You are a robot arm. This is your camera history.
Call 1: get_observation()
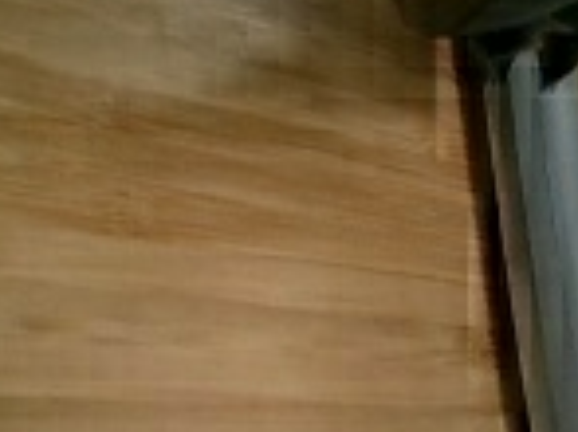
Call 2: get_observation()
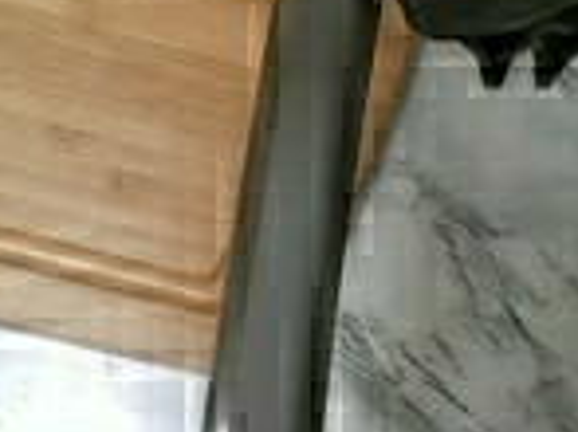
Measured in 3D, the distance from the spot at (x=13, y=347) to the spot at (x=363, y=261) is 100 mm.
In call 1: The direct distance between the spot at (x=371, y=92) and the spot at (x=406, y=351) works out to 43 mm.
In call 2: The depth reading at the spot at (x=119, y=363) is 332 mm.
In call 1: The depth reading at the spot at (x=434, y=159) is 206 mm.
